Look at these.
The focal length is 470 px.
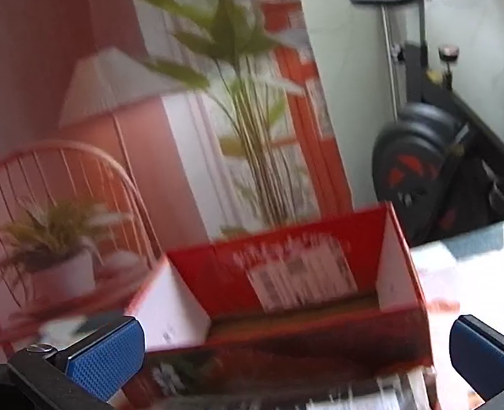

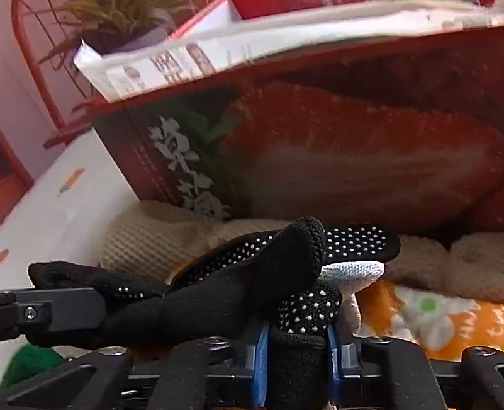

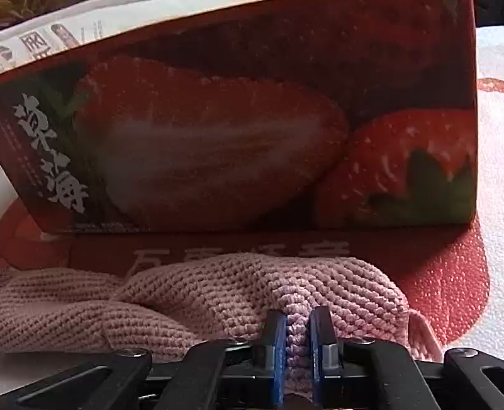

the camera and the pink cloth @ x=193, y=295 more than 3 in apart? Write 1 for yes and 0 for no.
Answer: 1
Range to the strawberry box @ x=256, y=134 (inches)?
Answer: about 9.3 in
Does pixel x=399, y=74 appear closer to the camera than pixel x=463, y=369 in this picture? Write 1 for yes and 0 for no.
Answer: 0
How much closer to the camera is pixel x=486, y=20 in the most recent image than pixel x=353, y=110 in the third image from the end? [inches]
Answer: 22.8 in
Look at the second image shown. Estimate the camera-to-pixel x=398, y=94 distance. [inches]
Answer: about 8.1 in
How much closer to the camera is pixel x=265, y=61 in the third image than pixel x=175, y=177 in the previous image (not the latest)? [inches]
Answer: 4.0 in
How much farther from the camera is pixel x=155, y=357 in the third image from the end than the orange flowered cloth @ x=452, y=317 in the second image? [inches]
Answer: 10.1 in
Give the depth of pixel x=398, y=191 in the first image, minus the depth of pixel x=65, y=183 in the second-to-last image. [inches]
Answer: 33.9 in
